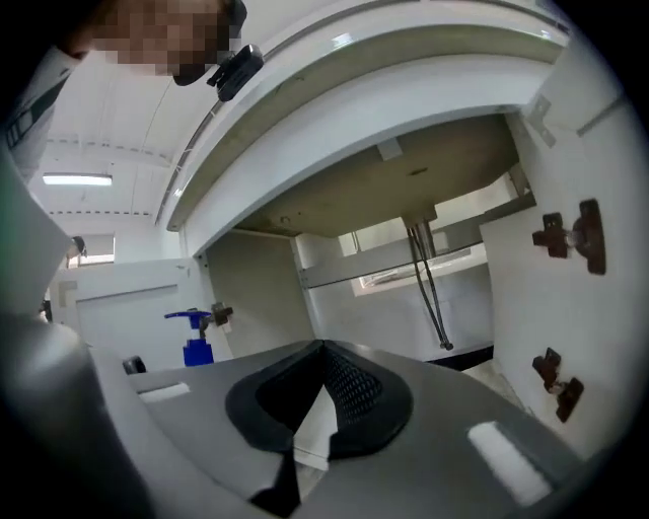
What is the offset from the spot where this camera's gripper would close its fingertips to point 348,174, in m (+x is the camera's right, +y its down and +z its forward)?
(0.037, -0.166, 0.075)

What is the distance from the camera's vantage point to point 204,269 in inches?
11.49

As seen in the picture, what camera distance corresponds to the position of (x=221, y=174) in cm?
19.5

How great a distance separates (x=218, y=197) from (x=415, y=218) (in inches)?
14.61

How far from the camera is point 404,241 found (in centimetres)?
46.6

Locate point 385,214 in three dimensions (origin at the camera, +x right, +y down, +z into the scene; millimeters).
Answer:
(129, -100, 303)

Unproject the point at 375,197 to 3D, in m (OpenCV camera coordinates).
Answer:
(0.079, -0.101, 0.222)

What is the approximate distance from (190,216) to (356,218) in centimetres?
35.2

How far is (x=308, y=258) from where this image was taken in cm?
65.0

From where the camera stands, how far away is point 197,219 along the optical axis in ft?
0.78

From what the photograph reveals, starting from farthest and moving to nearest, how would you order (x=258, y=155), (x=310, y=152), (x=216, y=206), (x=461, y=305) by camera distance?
1. (x=461, y=305)
2. (x=216, y=206)
3. (x=258, y=155)
4. (x=310, y=152)

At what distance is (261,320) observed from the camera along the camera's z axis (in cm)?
39.9

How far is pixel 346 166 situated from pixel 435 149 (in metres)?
0.12

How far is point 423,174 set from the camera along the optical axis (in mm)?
177

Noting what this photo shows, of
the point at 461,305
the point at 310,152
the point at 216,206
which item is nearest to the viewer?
the point at 310,152

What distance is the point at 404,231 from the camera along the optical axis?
491 millimetres

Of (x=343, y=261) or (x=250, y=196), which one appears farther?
(x=343, y=261)

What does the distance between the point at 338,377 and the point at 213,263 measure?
0.37 metres

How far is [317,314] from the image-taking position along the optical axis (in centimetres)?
65.0

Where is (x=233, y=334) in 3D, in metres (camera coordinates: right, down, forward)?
(-0.217, 0.172, 0.315)

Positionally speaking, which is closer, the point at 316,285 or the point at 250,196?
the point at 250,196

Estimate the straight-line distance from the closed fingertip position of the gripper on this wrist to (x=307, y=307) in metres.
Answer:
0.53

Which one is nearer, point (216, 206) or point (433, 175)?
point (433, 175)

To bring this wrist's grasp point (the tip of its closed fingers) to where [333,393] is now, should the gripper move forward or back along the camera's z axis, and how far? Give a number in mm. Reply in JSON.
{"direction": "back", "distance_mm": 28}

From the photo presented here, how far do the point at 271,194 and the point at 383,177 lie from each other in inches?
5.73

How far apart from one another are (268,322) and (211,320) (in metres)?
0.17

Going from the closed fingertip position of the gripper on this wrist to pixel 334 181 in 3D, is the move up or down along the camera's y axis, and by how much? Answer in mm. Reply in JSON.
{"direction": "up", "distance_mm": 160}
